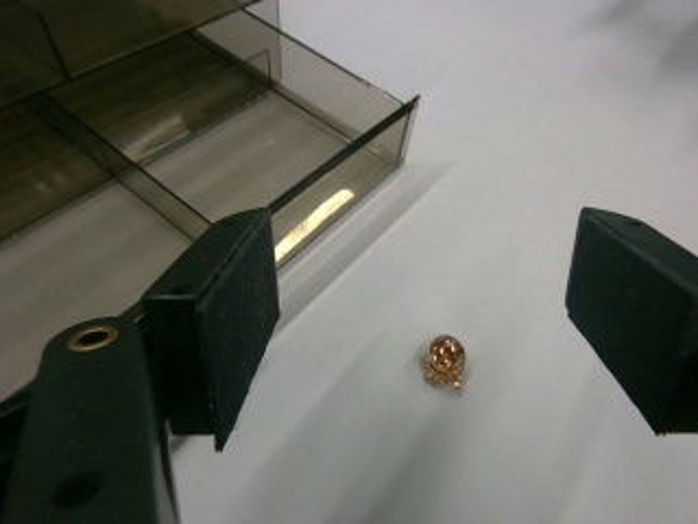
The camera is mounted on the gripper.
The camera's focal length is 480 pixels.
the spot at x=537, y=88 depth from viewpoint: 0.225 m
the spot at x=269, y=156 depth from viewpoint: 0.182 m
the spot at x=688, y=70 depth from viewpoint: 0.246 m
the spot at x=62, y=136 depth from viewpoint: 0.149 m
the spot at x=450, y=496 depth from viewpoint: 0.114 m
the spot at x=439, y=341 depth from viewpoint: 0.130 m
